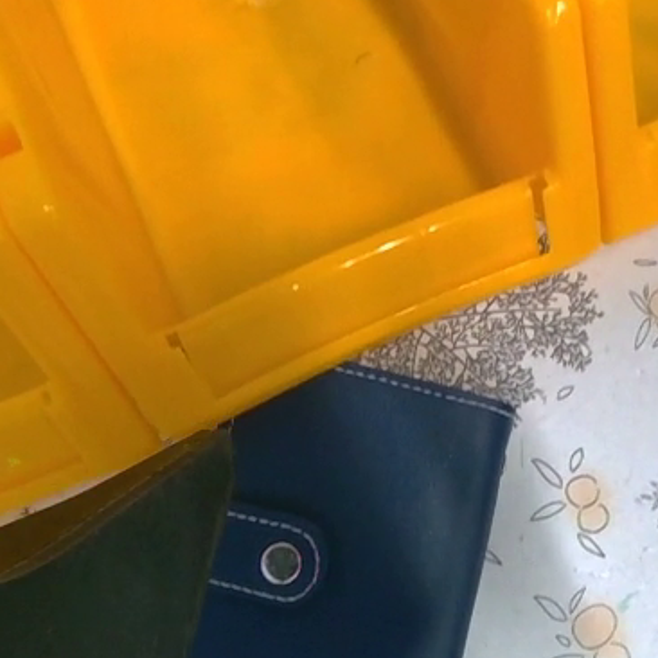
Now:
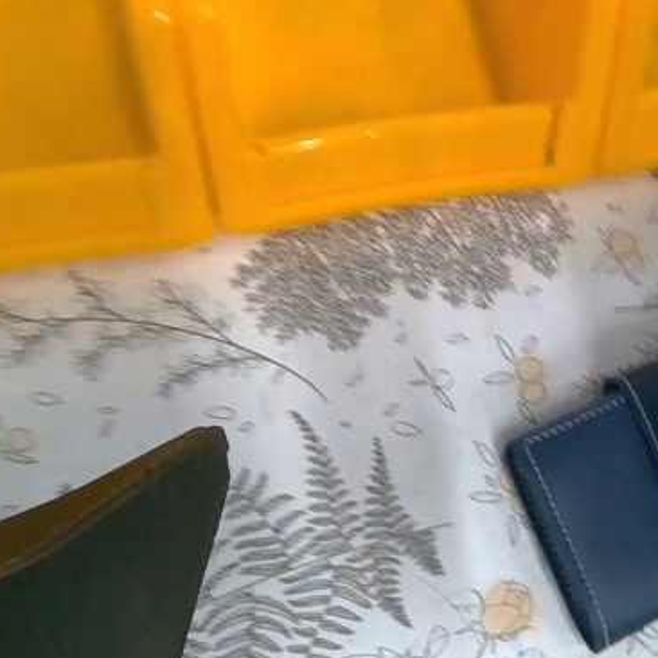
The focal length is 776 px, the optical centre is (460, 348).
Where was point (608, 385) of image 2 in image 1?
out of view
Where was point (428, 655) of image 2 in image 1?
out of view
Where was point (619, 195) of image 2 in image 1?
[648, 245]
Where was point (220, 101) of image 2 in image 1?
[102, 306]
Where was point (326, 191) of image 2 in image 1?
[275, 360]
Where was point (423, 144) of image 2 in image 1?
[379, 273]
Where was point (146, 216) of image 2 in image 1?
[66, 450]
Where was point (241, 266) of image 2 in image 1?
hidden
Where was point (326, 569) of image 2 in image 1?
out of view
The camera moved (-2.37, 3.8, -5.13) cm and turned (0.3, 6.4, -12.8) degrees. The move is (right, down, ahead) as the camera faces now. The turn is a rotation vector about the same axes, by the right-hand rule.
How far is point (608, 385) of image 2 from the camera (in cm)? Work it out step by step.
Match in image 1: out of view, so can't triangulate
Depth by eye ≈ 27.1 cm
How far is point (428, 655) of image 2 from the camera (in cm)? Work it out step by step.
Match in image 1: out of view, so can't triangulate
Depth by eye ≈ 24.8 cm
